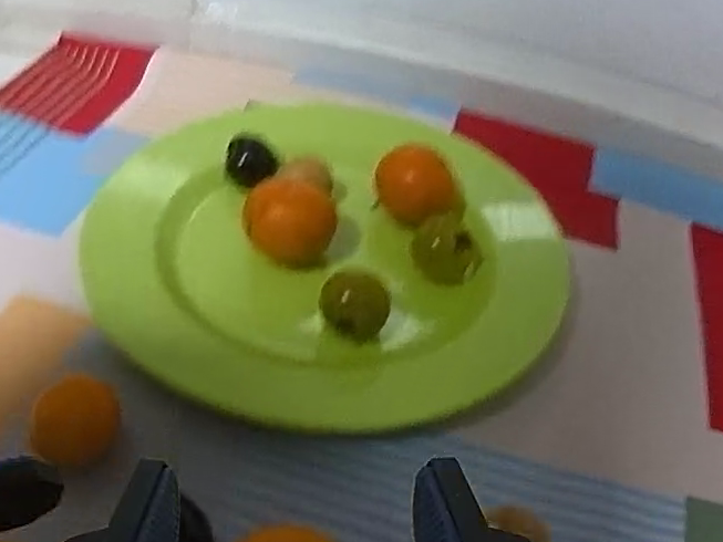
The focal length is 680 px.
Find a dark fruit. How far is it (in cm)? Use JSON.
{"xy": [251, 158], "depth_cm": 33.0}
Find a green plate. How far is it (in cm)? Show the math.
Position in the image: (220, 323)
Edges: (81, 268), (568, 268)
Size in pixels = 568 − 81 = 487 px
Actual size ≈ 21.2 cm
Depth = focal length × actual size ÷ size in pixels = 680 × 21.2 ÷ 487 = 29.6 cm
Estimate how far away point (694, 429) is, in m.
0.247
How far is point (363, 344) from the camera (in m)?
0.270
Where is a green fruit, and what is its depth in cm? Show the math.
Position in the image: (355, 303)
Edges: (322, 287), (386, 320)
Size in pixels = √((386 − 322)² + (320 − 287)²) = 72 px
Actual size ≈ 2.8 cm
Depth = focal length × actual size ÷ size in pixels = 680 × 2.8 ÷ 72 = 26.4 cm
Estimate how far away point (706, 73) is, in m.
0.332
